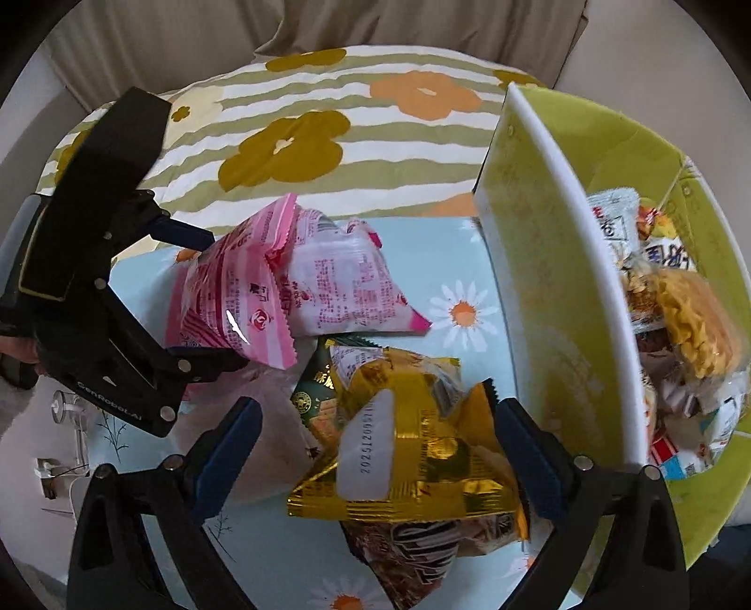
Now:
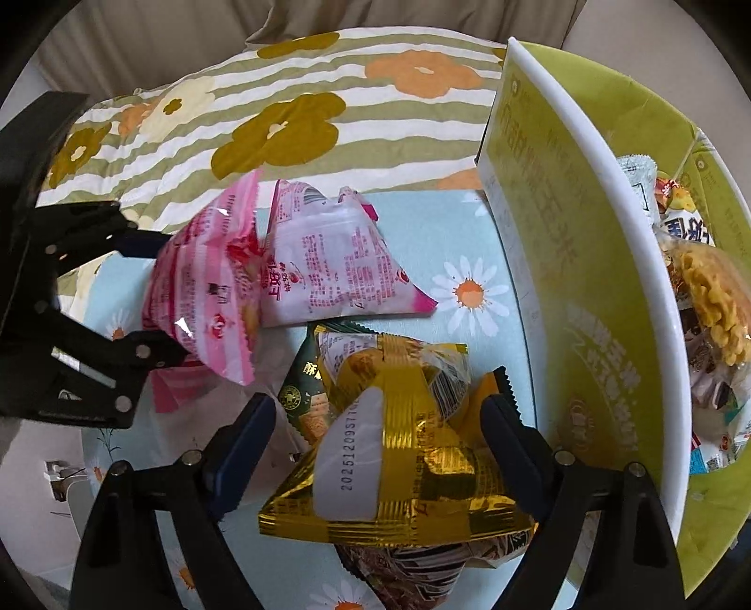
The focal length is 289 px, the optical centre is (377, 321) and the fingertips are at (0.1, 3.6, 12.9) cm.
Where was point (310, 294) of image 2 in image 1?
[319, 311]
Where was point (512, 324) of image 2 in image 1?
[500, 341]
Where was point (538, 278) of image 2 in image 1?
[523, 302]
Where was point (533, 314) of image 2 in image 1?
[519, 333]
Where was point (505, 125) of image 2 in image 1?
[501, 164]
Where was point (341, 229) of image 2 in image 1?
[350, 256]
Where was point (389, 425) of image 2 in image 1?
[399, 420]
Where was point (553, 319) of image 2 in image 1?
[534, 339]
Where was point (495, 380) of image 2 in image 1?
[484, 389]
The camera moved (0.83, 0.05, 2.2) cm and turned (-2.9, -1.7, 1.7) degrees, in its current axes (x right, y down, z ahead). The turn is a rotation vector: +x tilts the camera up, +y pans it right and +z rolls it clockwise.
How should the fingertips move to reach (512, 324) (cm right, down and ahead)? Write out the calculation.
Same point in image 1: (500, 341)
Lens distortion: small
Corrected for the turn = (500, 341) rotated by (2.9, 1.7, -1.7) degrees = (510, 323)
Shift in x = 510 - 512 = -2 px, too small to triangulate
Depth ≈ 17.4 cm
Right of the camera ≈ 8.8 cm
Down from the camera ≈ 0.2 cm
Offset = (right, down, depth) - fingertips = (8.8, 0.2, 17.4) - (0.1, 3.6, 12.9) = (8.7, -3.4, 4.5) cm
Between the fingers? no
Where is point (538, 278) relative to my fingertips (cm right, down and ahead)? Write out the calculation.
Same point in image 1: (523, 302)
Lens distortion: too large to triangulate
Depth ≈ 13.8 cm
Right of the camera ≈ 8.7 cm
Down from the camera ≈ -2.3 cm
Offset = (right, down, depth) - fingertips = (8.7, -2.3, 13.8) - (0.1, 3.6, 12.9) = (8.6, -5.9, 0.9) cm
Between the fingers? no
